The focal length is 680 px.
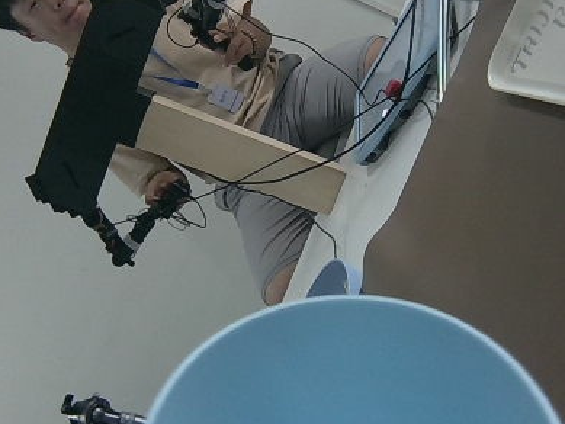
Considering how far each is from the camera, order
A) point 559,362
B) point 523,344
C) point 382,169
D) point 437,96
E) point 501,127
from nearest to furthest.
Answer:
point 559,362
point 523,344
point 501,127
point 437,96
point 382,169

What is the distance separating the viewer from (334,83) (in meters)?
1.441

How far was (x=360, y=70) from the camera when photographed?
1364 mm

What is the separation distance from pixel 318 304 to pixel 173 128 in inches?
42.54

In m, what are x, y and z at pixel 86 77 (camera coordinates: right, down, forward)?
(-0.346, -0.237, 1.190)

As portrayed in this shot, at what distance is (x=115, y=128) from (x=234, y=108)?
497 millimetres

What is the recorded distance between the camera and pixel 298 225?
1.547 metres

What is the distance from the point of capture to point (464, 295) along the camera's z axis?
1.647 ft

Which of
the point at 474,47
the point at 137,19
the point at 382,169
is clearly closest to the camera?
the point at 474,47

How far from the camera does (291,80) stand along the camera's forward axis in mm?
1621

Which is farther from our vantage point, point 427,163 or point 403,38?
point 403,38

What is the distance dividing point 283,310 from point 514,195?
331 millimetres

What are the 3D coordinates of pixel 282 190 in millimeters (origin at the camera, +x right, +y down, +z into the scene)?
(0, -40, 1275)

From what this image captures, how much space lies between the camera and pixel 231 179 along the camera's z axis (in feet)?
4.181

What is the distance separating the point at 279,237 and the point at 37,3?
0.768 meters

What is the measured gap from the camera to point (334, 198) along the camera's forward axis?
1288 millimetres

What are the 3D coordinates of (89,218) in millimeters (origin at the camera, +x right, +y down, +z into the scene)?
(-376, 12, 1329)

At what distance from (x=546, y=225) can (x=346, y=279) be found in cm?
44.6

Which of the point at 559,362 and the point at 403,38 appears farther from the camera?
the point at 403,38

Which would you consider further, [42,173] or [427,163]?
[42,173]

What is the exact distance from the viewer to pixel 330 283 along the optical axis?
34.97 inches

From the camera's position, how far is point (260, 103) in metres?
1.658

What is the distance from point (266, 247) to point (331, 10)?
1266 millimetres
